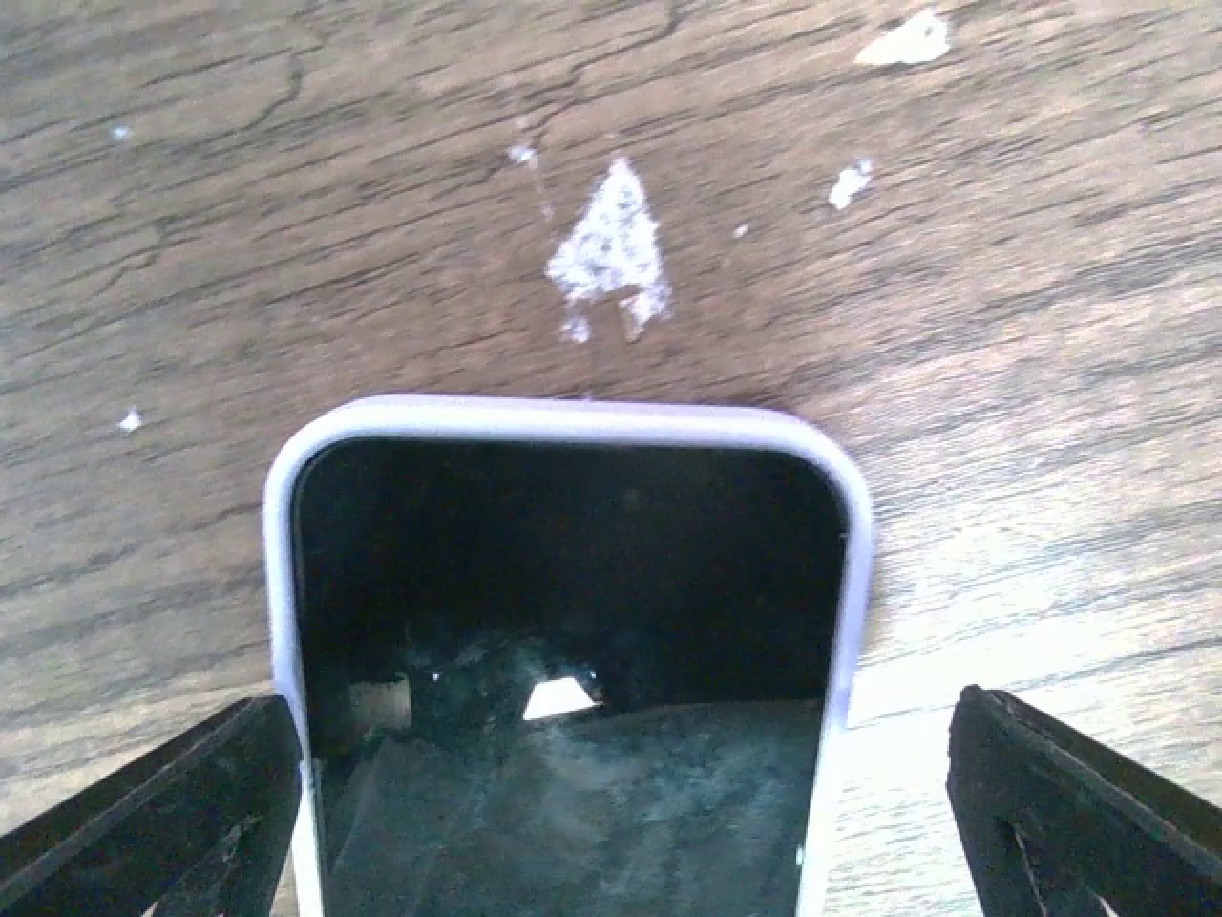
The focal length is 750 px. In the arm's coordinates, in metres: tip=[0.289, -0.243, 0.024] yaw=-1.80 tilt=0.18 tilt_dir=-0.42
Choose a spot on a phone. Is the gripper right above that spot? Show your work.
Phone: at (566, 621)
Where the gripper would land: (621, 712)
Gap right in the image ~ -0.007 m
Gap up in the image ~ 0.013 m
Image right, in the arm's axes = (cos(yaw), sin(yaw)) = (cos(-1.80), sin(-1.80)) = (-0.227, -0.974)
Image up, in the arm's axes = (-sin(yaw), cos(yaw)) = (0.974, -0.227)
Move = gap right * image right + gap up * image up = -0.007 * (-0.227, -0.974) + 0.013 * (0.974, -0.227) = (0.014, 0.004) m
Target = tip + move = (0.289, -0.243) + (0.014, 0.004) = (0.303, -0.239) m
Distance to move = sqrt(0.014**2 + 0.004**2) = 0.015 m
Lined up (within 0.02 m)? 0.015 < 0.02, so yes
